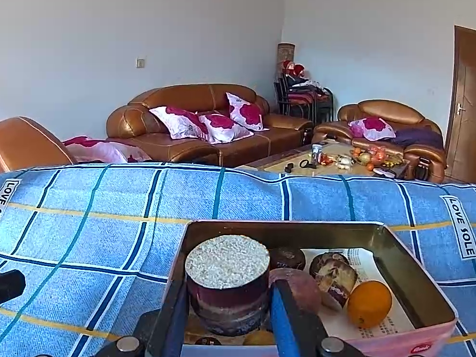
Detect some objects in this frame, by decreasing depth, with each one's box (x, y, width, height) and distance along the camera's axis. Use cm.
- pink floral pillow: [226, 93, 40, 38], 293.7 cm
- pink floral pillow: [348, 117, 48, 25], 288.2 cm
- brown leather sofa: [312, 99, 134, 84], 244.9 cm
- pink floral pillow: [199, 113, 54, 31], 242.3 cm
- brown leather sofa: [106, 84, 206, 83], 223.0 cm
- pink floral pillow: [150, 106, 59, 35], 217.1 cm
- pink floral pillow: [63, 136, 88, 27], 132.3 cm
- orange fruit: [347, 280, 45, 49], 19.6 cm

